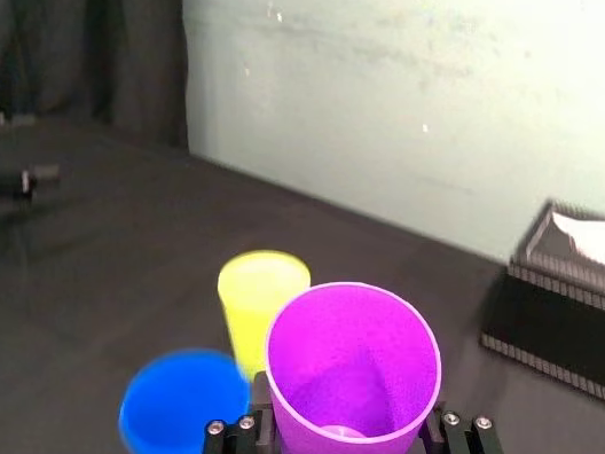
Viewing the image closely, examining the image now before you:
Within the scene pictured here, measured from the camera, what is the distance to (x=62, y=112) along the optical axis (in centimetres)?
88.3

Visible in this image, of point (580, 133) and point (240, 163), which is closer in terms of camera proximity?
point (580, 133)

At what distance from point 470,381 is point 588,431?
8.5 centimetres

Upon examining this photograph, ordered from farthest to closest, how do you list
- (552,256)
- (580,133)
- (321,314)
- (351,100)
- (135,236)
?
(351,100) > (580,133) > (135,236) > (552,256) > (321,314)

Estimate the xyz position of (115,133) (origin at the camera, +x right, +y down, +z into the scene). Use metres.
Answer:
(-0.322, -0.161, 0.791)

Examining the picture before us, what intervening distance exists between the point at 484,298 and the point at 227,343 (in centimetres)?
25.0

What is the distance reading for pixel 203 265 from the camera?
1.539 ft

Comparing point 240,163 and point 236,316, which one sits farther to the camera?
point 240,163

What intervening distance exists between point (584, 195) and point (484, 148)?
0.16 metres

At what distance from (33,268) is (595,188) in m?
0.72

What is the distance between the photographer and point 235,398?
9.87 inches

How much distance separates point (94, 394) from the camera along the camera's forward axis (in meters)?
0.33

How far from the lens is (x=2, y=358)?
35.3 cm

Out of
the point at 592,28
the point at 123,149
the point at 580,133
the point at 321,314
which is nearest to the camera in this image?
the point at 321,314

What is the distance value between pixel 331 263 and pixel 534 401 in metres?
0.23

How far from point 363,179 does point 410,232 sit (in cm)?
34.7

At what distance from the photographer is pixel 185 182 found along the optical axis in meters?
0.64

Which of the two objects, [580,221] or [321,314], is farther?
[580,221]

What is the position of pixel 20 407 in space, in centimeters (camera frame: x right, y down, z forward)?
(-19.8, 12.7, 31.5)

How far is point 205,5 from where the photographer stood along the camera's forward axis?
94.8 centimetres

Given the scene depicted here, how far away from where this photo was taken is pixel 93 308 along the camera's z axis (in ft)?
1.33

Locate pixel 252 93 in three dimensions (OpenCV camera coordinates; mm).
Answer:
(-104, -280, 961)

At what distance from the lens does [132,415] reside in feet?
0.75
